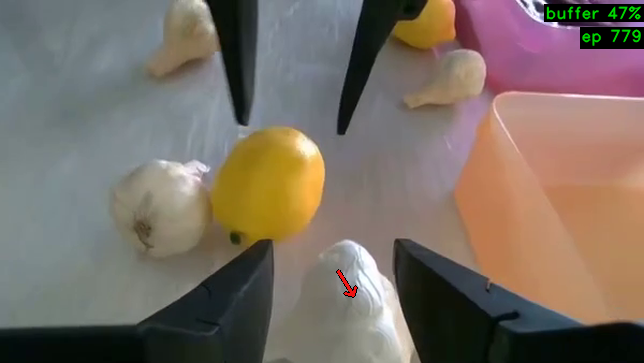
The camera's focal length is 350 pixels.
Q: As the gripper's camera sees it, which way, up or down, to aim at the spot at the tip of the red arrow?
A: The gripper, to aim squarely at the spot at the tip of the red arrow, must move in the image down.
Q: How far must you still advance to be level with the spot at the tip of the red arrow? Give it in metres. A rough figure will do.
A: The approach depth from the fingertips to the spot at the tip of the red arrow is about 0.01 m.
